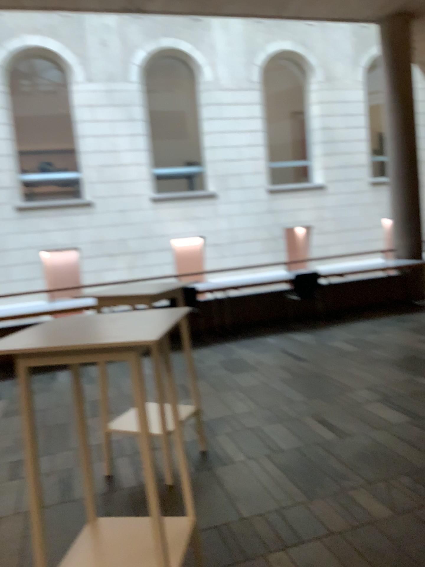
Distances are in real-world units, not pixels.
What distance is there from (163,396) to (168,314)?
1.31 ft

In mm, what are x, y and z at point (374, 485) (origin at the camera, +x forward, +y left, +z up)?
(2645, -889, -1124)

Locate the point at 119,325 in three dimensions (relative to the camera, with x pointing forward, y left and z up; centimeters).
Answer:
(173, 34, -16)

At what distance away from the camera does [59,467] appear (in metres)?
3.21

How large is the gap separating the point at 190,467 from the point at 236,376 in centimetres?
185

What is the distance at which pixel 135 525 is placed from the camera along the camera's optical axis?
78.6 inches

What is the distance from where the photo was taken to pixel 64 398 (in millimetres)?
4477

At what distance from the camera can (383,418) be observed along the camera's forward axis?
11.5ft

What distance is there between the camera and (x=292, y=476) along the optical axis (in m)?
2.82

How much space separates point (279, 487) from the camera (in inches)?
107

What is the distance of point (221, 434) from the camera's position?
3490 mm

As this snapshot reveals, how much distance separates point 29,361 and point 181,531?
0.97 metres

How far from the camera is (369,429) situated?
3.33 meters

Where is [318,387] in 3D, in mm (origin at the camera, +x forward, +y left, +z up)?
(4266, -940, -943)

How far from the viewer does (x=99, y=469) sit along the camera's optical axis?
121 inches

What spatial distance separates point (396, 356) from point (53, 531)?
3.71m

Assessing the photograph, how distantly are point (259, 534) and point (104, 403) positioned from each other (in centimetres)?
100
